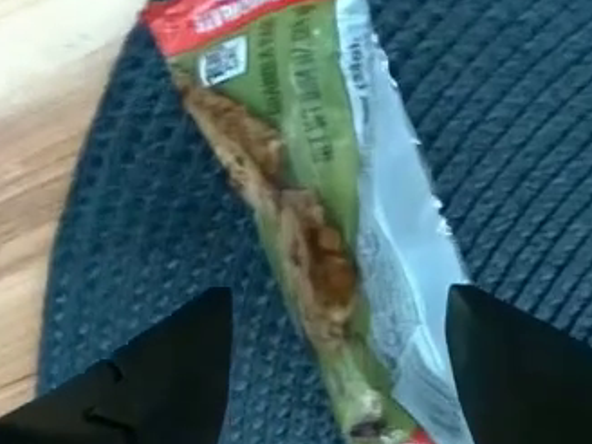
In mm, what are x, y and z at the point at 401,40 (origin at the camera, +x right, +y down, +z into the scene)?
(22, -38, 120)

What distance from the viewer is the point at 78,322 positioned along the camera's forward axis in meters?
0.130

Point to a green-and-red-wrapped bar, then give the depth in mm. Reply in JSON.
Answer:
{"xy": [305, 192], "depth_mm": 107}

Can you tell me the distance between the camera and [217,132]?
0.109m

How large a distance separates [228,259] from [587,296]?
0.280 feet

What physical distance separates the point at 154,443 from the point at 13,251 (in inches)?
3.15

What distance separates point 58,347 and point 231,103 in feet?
0.225

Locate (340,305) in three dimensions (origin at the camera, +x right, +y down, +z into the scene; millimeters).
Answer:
(8, 16, 109)

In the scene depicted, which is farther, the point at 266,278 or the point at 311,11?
the point at 266,278

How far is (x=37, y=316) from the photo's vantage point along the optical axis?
0.429 feet

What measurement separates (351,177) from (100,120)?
0.053 m

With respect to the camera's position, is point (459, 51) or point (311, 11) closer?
point (311, 11)

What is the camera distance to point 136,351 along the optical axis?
0.078 m

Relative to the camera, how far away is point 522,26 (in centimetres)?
12.2

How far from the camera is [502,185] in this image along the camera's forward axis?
0.429 feet

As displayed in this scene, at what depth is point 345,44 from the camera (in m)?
0.102

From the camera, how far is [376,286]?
0.110m
